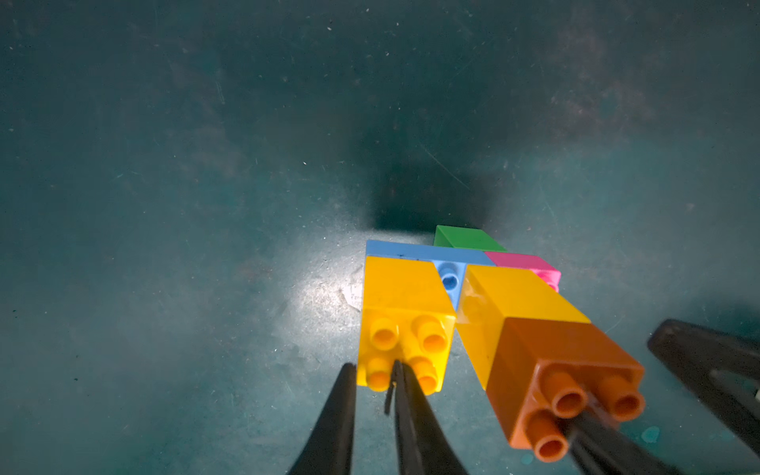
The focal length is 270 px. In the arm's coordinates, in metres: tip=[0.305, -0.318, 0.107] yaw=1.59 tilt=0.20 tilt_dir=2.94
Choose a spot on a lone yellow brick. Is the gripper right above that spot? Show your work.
Lone yellow brick: pixel (401, 296)
Going straight down, the gripper lands at: (376, 382)
Offset right in the picture ≈ 0.011 m
Offset up in the picture ≈ 0.027 m
Picture right, in the arm's axes = (cos(yaw), sin(yaw)) = (cos(1.59), sin(1.59)) = (-0.019, 1.000)
Picture up, in the arm's axes = (-sin(yaw), cos(yaw)) = (-1.000, -0.019)
Move = offset right * picture right + offset up * picture up = 0.011 * (-0.019, 1.000) + 0.027 * (-1.000, -0.019) = (-0.027, 0.010) m
Goal = tip + move = (0.305, -0.318) + (-0.027, 0.010) = (0.278, -0.308) m
Length of the move = sqrt((-0.027)^2 + 0.010^2) = 0.029 m
Lined up (within 0.02 m)? 0.029 >= 0.02, so no
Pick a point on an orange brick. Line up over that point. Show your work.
Orange brick: pixel (563, 358)
Going straight down, the gripper lands at: (376, 382)
Offset right in the picture ≈ 0.051 m
Offset up in the picture ≈ 0.023 m
Picture right, in the arm's axes = (cos(yaw), sin(yaw)) = (cos(1.59), sin(1.59)) = (-0.019, 1.000)
Picture up, in the arm's axes = (-sin(yaw), cos(yaw)) = (-1.000, -0.019)
Move = offset right * picture right + offset up * picture up = 0.051 * (-0.019, 1.000) + 0.023 * (-1.000, -0.019) = (-0.024, 0.051) m
Goal = tip + move = (0.305, -0.318) + (-0.024, 0.051) = (0.281, -0.267) m
Length of the move = sqrt((-0.024)^2 + 0.051^2) = 0.056 m
Lined up before moving (within 0.02 m)? 0.056 >= 0.02, so no
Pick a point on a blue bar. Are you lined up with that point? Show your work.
Blue bar: pixel (411, 249)
Going straight down, the gripper lands at: (376, 382)
Offset right in the picture ≈ 0.020 m
Offset up in the picture ≈ 0.031 m
Picture right, in the arm's axes = (cos(yaw), sin(yaw)) = (cos(1.59), sin(1.59)) = (-0.019, 1.000)
Picture up, in the arm's axes = (-sin(yaw), cos(yaw)) = (-1.000, -0.019)
Move = offset right * picture right + offset up * picture up = 0.020 * (-0.019, 1.000) + 0.031 * (-1.000, -0.019) = (-0.031, 0.019) m
Goal = tip + move = (0.305, -0.318) + (-0.031, 0.019) = (0.274, -0.299) m
Length of the move = sqrt((-0.031)^2 + 0.019^2) = 0.036 m
Lined up (within 0.02 m)? 0.036 >= 0.02, so no
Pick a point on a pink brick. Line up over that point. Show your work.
Pink brick: pixel (522, 263)
Going straight down, the gripper lands at: (376, 382)
Offset right in the picture ≈ 0.074 m
Offset up in the picture ≈ 0.026 m
Picture right, in the arm's axes = (cos(yaw), sin(yaw)) = (cos(1.59), sin(1.59)) = (-0.019, 1.000)
Picture up, in the arm's axes = (-sin(yaw), cos(yaw)) = (-1.000, -0.019)
Move = offset right * picture right + offset up * picture up = 0.074 * (-0.019, 1.000) + 0.026 * (-1.000, -0.019) = (-0.027, 0.074) m
Goal = tip + move = (0.305, -0.318) + (-0.027, 0.074) = (0.278, -0.244) m
Length of the move = sqrt((-0.027)^2 + 0.074^2) = 0.079 m
Lined up before moving (within 0.02 m)? 0.079 >= 0.02, so no
